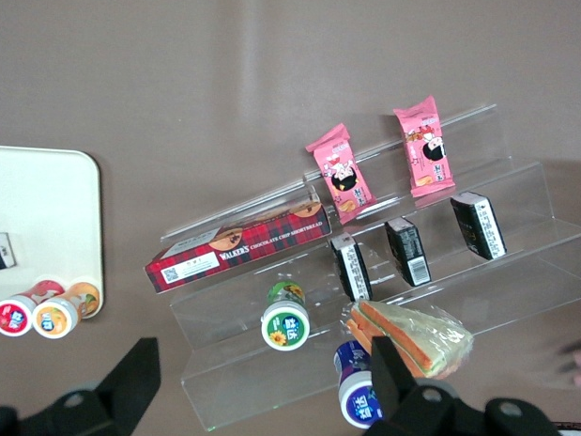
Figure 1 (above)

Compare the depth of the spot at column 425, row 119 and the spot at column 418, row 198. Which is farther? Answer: spot at column 418, row 198
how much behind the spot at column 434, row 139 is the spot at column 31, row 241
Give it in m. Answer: 0.097
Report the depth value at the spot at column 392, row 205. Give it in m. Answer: 0.550
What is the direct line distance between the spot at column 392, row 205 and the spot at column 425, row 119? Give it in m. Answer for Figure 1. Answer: 0.139
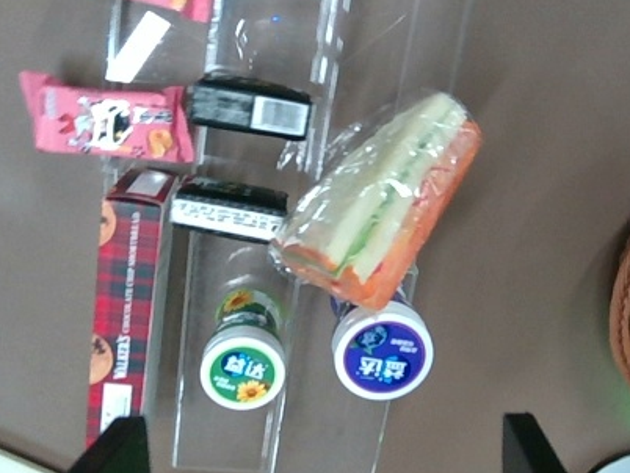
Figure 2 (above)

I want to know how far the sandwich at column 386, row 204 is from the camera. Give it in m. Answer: 0.301
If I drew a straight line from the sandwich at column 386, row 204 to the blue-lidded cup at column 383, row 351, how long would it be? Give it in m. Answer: 0.083
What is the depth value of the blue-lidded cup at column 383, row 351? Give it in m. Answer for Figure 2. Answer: 0.329
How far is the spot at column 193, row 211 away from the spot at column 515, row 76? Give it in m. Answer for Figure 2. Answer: 0.300
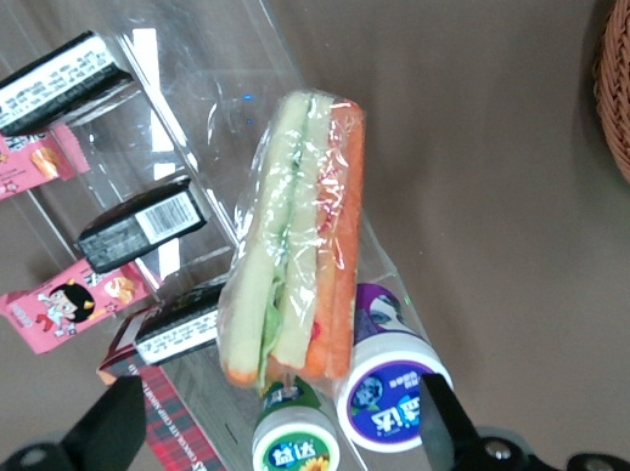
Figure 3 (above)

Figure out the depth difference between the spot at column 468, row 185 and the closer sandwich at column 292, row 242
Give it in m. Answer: 0.232
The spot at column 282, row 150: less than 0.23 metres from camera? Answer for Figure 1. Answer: No
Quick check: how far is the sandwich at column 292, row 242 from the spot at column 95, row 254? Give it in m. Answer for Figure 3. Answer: 0.139
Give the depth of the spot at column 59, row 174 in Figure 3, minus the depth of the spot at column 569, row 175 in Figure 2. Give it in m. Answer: -0.202
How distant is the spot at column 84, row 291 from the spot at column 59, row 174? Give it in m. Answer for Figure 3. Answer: 0.091
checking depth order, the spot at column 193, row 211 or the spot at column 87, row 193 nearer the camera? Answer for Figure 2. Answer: spot at column 193, row 211
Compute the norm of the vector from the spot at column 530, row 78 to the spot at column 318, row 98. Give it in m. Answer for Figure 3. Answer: 0.255
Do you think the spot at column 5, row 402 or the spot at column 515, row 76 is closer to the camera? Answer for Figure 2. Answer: spot at column 515, row 76
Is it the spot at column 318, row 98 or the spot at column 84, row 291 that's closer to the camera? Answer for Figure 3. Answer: spot at column 318, row 98
